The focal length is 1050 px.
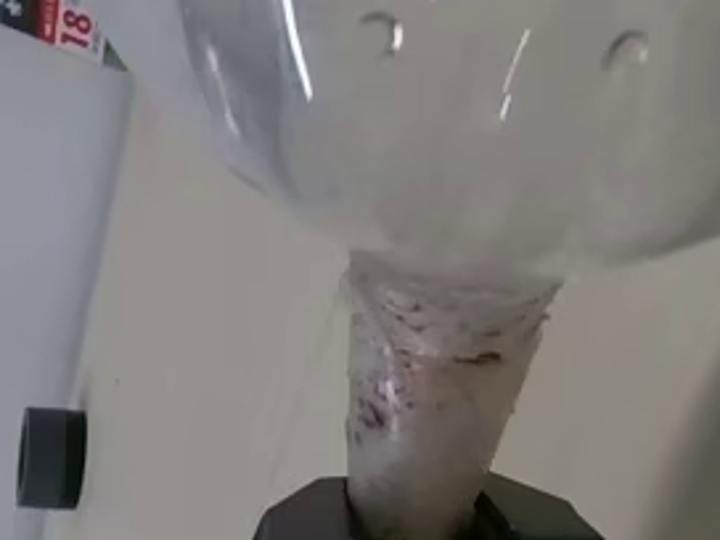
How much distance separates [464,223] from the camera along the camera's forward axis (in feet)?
0.23

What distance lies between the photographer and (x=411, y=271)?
7.3 cm

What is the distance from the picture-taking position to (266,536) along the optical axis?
7.8cm

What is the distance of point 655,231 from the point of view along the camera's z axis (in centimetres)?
7.2

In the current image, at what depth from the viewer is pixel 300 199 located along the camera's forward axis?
0.07 metres

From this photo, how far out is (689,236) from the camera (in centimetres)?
7.3

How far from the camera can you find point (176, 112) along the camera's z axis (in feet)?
0.25

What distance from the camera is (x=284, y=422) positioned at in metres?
0.28
